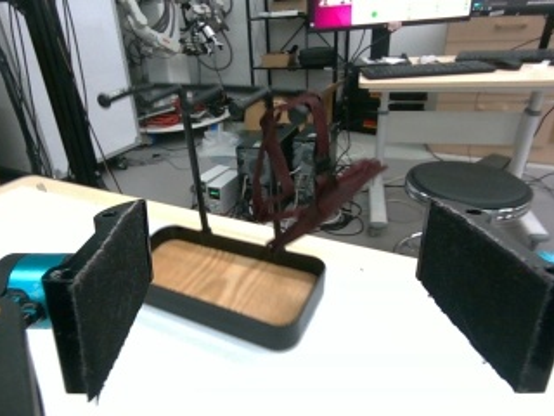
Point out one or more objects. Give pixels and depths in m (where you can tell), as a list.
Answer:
- stand [191,156]: 0.375 m
- strap [295,174]
- tray [225,316]: 0.312 m

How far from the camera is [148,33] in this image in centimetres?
250.5

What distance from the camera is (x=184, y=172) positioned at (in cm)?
234.8

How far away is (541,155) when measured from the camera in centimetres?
222.0

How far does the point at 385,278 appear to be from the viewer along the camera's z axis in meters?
0.387

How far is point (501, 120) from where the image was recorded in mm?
1685

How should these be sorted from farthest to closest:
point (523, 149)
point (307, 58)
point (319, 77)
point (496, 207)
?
point (319, 77)
point (307, 58)
point (523, 149)
point (496, 207)

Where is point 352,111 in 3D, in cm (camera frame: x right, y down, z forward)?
(54.4, -70.4, 280.8)

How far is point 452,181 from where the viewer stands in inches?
43.39

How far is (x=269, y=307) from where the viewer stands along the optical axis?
0.339m

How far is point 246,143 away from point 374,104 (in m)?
1.382

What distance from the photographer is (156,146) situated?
111.37 inches

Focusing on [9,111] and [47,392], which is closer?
[47,392]

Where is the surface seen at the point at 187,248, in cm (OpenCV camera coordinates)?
(-10.2, 4.6, 42.1)

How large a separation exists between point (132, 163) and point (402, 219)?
5.826 feet

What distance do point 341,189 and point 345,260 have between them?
157 mm

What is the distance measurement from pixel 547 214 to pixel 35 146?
6.854 feet

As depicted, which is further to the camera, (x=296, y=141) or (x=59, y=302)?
(x=296, y=141)
